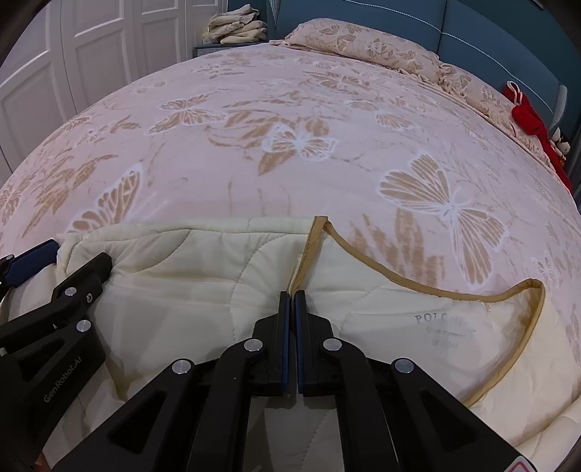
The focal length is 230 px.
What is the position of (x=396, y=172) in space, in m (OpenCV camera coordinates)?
(0.097, -0.059, 0.191)

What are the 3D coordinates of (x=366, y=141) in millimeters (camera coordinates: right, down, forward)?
(79, -99, 219)

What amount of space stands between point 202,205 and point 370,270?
11.3 cm

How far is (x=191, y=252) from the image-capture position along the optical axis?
0.385ft

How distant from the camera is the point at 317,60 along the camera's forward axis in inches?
21.51

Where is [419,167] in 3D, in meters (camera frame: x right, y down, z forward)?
(0.131, -0.071, 0.203)

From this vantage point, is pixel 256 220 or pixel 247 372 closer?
pixel 247 372

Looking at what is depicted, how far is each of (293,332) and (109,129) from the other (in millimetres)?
331

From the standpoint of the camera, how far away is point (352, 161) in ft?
0.63

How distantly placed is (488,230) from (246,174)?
0.22 meters

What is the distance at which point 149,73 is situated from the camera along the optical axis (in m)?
0.85

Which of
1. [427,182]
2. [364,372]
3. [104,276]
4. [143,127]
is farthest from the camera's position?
[143,127]

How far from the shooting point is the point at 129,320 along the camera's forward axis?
0.09 meters

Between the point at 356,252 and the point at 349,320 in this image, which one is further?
the point at 356,252

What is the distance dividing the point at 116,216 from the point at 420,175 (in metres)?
0.26

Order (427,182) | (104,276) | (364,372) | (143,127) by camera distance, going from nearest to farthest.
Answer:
(364,372)
(104,276)
(427,182)
(143,127)

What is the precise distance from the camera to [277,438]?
70mm

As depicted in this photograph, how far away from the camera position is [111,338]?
0.09 metres

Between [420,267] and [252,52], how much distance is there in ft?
2.64

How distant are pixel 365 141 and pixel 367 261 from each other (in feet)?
0.49

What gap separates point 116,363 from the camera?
0.256 feet

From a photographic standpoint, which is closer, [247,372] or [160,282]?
[247,372]

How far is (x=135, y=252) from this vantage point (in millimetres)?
113
